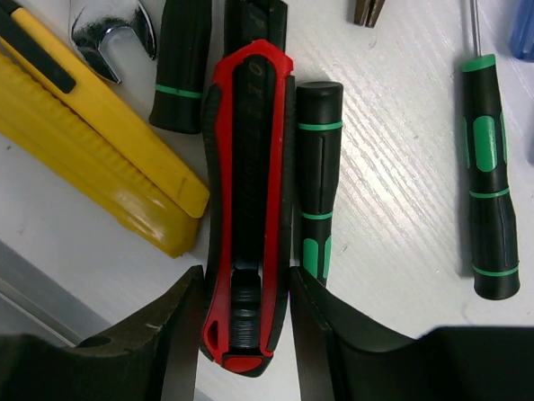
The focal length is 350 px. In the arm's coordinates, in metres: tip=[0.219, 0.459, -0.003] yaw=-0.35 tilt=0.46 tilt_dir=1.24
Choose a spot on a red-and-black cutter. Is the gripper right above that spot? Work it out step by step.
Red-and-black cutter: at (247, 163)
Going straight down, the gripper lands at: (245, 273)
Error right in the image ≈ 0.001 m
Error up in the image ≈ 0.048 m
Image right, in the arm's axes = (cos(yaw), sin(yaw)) = (cos(-0.35), sin(-0.35)) = (0.939, -0.343)
Image up, in the arm's axes = (-sin(yaw), cos(yaw)) = (0.343, 0.939)
Move = error right × image right + error up × image up = 0.001 × (0.939, -0.343) + 0.048 × (0.343, 0.939) = (0.017, 0.045) m
Target = tip + move = (0.219, 0.459) + (0.017, 0.045) = (0.236, 0.504) m
Length of the move = √(0.017² + 0.045²) = 0.048 m
Lined up (within 0.02 m)? 0.048 ≥ 0.02, so no
